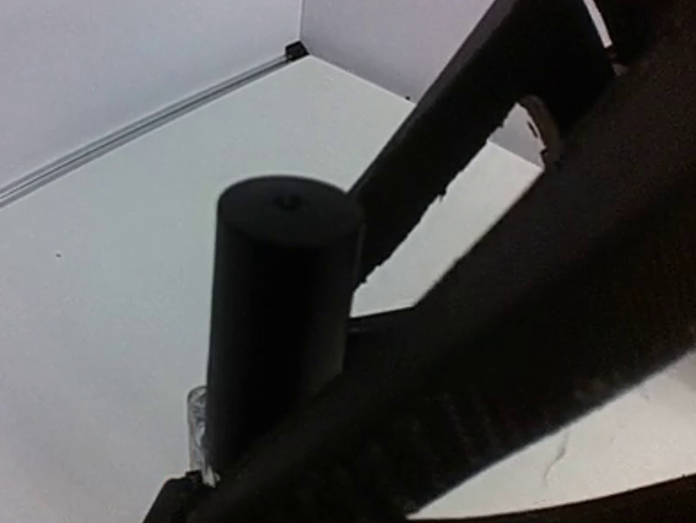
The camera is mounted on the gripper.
how about the spot at (238, 316), is it farther than 3 centimeters from the camera
Answer: yes
What's the camera's distance to the spot at (98, 117) in cm?
Answer: 62.4 centimeters
What depth would a depth sensor at the camera report for the spot at (367, 309) in cm?
Answer: 50.3 centimeters
Distance of the spot at (404, 82) from the lens in cm?
Answer: 78.1 centimeters
